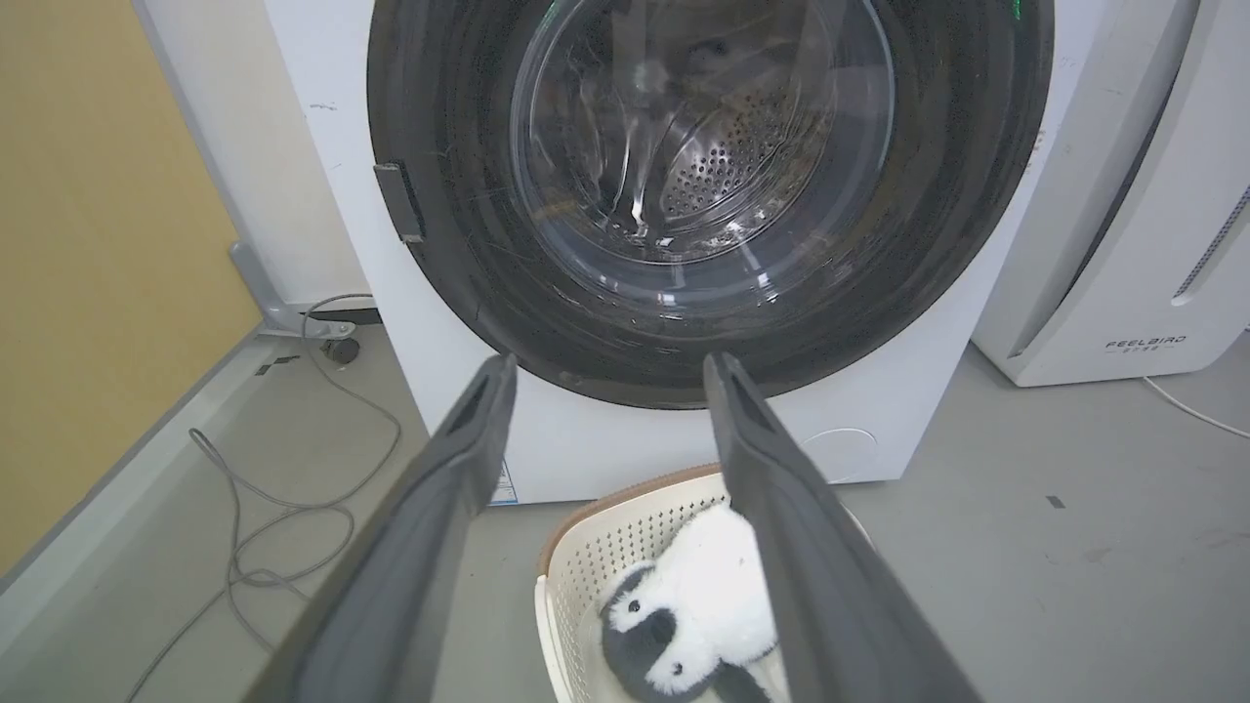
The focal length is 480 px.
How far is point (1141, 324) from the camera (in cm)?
70.1
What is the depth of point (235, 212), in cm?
93.8
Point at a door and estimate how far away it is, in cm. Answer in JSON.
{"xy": [469, 243], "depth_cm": 40.1}
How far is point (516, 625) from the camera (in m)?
0.56
